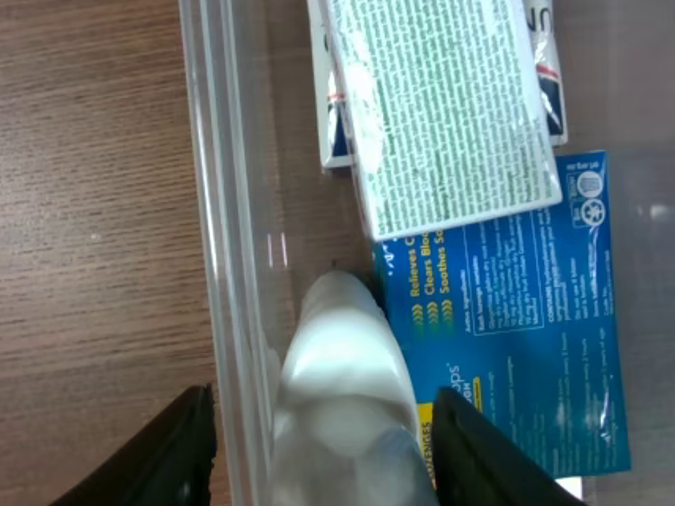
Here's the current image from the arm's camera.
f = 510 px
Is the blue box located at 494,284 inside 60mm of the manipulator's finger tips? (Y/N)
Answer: N.
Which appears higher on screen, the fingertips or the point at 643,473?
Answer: The fingertips.
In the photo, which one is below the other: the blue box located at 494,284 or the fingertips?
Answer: The fingertips.
